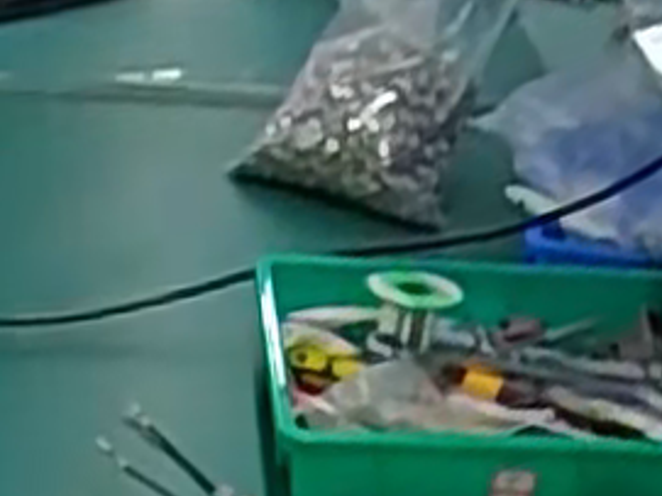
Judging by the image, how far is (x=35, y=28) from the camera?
1.638 metres

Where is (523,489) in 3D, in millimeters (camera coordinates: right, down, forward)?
(113, 143, 1035)

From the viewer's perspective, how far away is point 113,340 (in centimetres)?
120.0

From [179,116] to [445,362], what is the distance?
1.619ft

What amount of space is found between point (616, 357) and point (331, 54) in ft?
1.095

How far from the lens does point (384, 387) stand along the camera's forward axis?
110.7cm

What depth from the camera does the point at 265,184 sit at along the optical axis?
4.481 ft

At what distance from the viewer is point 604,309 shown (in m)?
1.207

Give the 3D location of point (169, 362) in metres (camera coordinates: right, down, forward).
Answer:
(-0.112, 0.080, 1.202)

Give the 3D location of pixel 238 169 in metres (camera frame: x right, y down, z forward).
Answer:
(-0.073, -0.061, 1.368)

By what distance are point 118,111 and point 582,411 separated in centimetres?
57.5

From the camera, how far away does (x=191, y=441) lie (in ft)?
3.857

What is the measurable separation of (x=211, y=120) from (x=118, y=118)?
0.086 m

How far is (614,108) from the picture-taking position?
1.353 meters

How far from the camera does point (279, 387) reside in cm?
103.8

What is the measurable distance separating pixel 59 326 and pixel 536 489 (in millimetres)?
352

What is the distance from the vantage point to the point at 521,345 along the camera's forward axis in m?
1.176

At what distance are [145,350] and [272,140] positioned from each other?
0.258m
